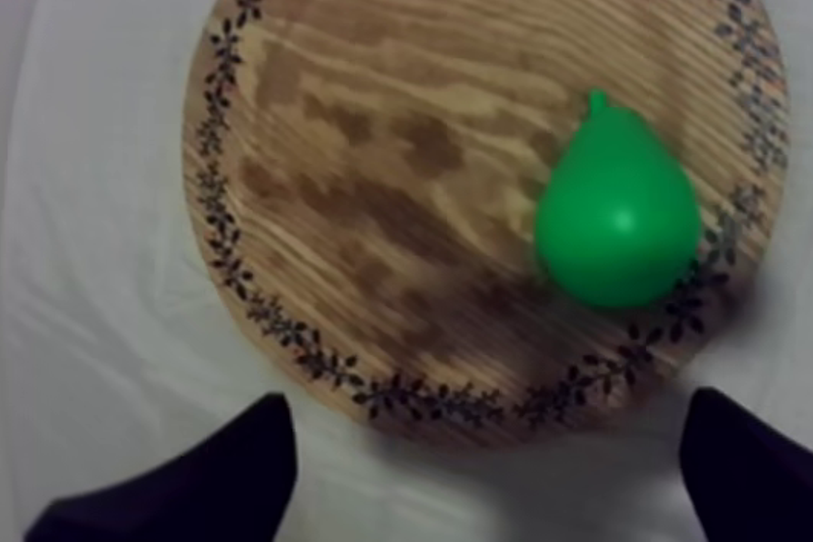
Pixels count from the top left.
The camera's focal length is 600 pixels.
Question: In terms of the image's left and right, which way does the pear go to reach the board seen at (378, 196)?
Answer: Left.

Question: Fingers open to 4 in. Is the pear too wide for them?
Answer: No.

